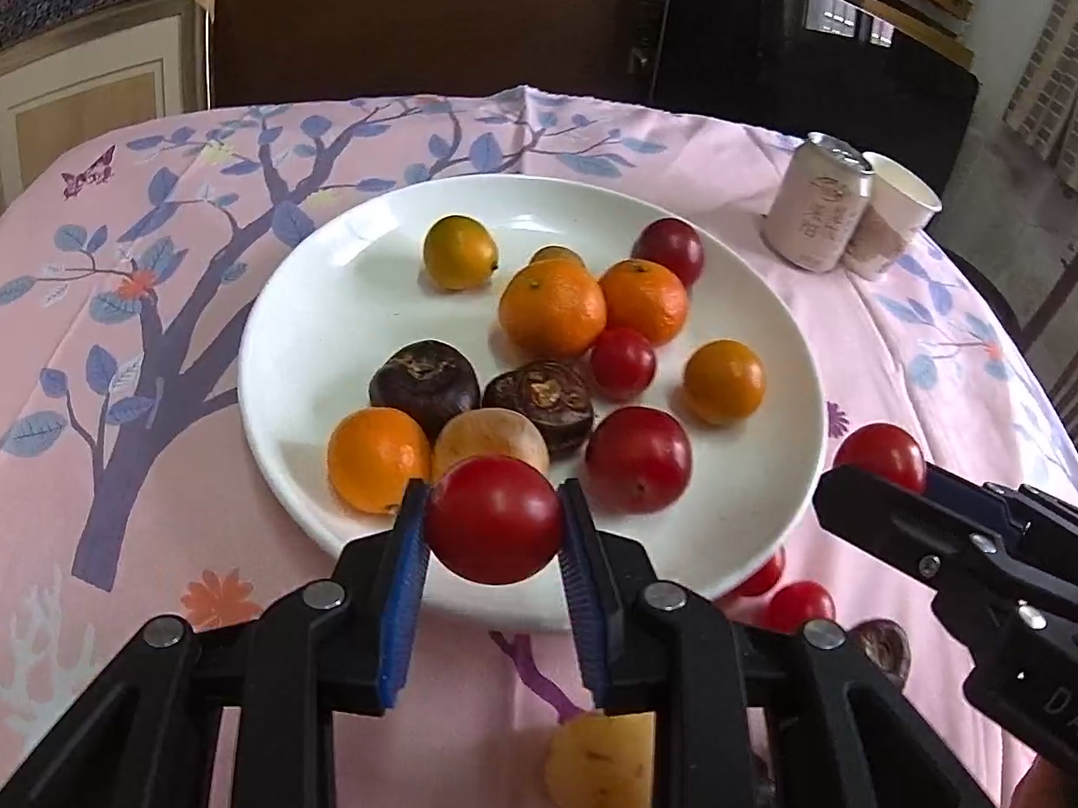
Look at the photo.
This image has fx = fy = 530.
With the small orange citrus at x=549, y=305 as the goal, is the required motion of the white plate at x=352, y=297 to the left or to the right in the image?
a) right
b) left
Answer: a)
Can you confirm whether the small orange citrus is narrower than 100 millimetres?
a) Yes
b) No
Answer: a)
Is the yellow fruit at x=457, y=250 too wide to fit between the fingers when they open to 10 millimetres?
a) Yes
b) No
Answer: a)
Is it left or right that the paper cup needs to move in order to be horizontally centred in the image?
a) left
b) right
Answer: a)
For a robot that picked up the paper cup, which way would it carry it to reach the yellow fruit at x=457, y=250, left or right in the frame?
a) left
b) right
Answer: a)
